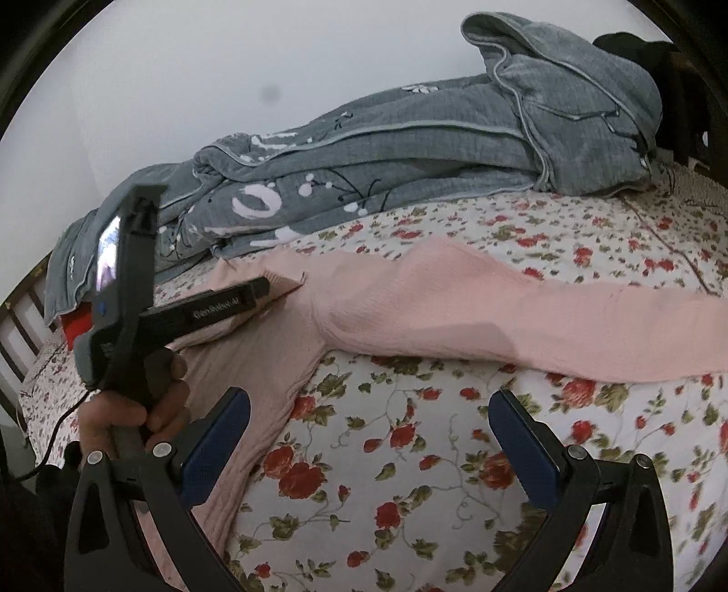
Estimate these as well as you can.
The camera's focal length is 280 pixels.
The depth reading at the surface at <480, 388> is 13.4 cm.
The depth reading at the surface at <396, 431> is 12.9 cm.
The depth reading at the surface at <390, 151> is 35.5 cm.
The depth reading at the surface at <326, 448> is 13.2 cm.
